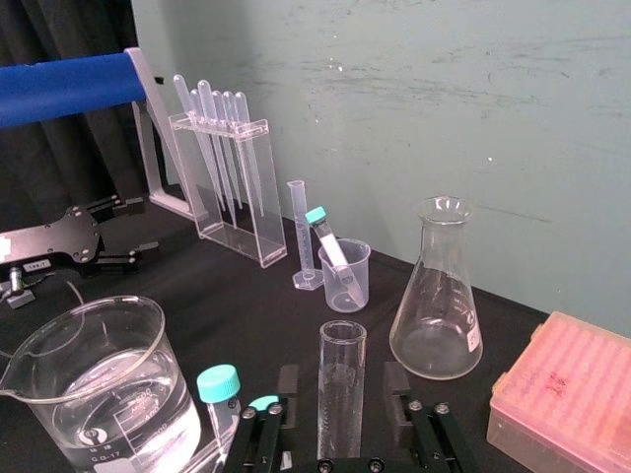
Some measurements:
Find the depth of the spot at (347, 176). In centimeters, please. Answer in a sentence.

In camera coordinates, the spot at (347, 176) has a depth of 89.1 cm.

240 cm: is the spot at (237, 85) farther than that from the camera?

No.

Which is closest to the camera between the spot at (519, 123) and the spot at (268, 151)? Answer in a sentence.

Of the spot at (268, 151) and the spot at (519, 123), the one nearer the lens is the spot at (268, 151).

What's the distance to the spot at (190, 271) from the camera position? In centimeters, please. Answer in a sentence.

The z-distance from the camera to the spot at (190, 271) is 53.6 cm.

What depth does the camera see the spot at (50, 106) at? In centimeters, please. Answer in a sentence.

The range from the camera to the spot at (50, 106) is 51.2 cm.

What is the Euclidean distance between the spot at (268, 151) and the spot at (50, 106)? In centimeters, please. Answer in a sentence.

The vector from the spot at (268, 151) to the spot at (50, 106) has a length of 30.4 cm.

